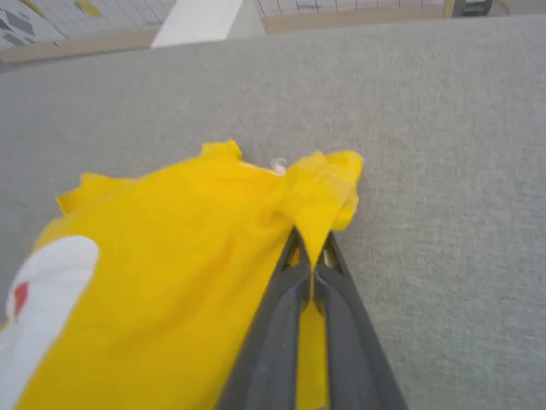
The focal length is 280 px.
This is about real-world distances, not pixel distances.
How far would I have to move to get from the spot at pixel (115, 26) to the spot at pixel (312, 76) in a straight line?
~99.9 centimetres
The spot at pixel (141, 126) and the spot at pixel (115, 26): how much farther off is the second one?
~67.3 centimetres
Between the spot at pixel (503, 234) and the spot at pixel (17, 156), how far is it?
~40.4 centimetres
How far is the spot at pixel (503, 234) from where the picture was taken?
~13.0 centimetres
